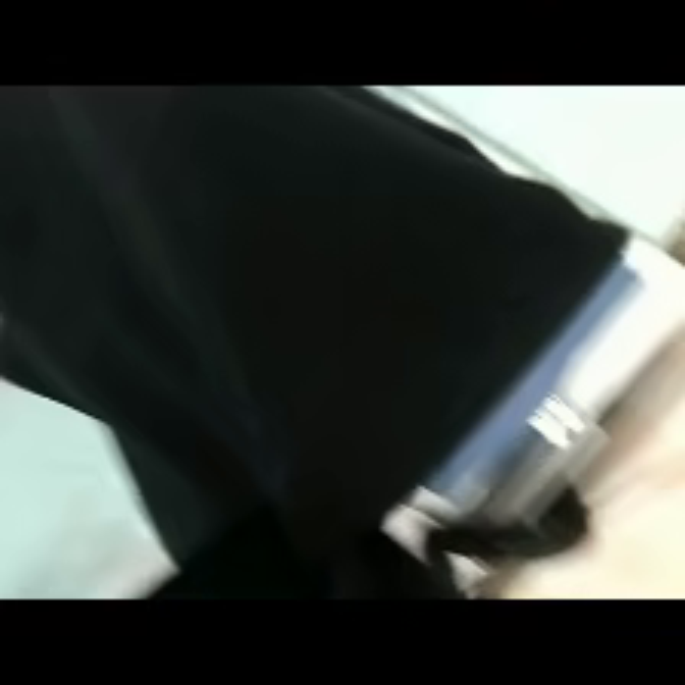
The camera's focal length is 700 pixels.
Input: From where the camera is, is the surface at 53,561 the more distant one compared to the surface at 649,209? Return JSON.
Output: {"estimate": true}
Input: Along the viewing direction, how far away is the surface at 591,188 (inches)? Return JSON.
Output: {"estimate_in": 16.1}
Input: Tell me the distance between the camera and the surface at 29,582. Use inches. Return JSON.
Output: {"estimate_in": 19.1}
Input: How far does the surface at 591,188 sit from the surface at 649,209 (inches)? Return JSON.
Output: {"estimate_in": 1.5}
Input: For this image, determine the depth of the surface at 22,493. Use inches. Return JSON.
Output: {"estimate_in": 18.2}
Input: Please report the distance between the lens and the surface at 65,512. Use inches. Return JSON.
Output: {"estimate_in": 18.4}
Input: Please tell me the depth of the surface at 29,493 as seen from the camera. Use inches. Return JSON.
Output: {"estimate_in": 18.2}
